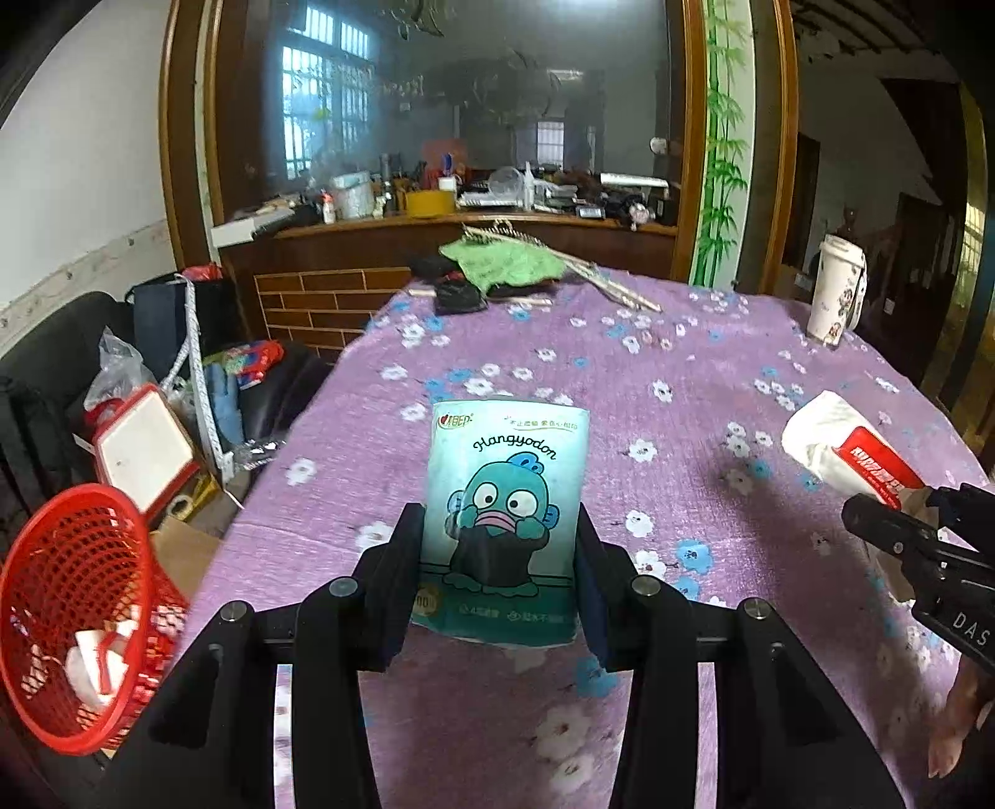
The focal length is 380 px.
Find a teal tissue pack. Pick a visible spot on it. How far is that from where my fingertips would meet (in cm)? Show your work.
Where the fingertips would meet: at (494, 513), depth ≈ 13.1 cm
Teal tissue pack: at (505, 465), depth ≈ 10.9 cm
Forward = object depth - fingertip depth = 10.9 - 13.1 = -2.2 cm
Right of the fingertips ≈ 0.3 cm
Down from the fingertips ≈ -2.0 cm
Straight-line distance = √(forward² + right² + down²) = √((-2.2)² + 0.3² + (-2.0)²) = 3.0 cm
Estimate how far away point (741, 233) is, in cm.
78.7
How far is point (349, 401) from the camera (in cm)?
30.8
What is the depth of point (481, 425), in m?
0.117
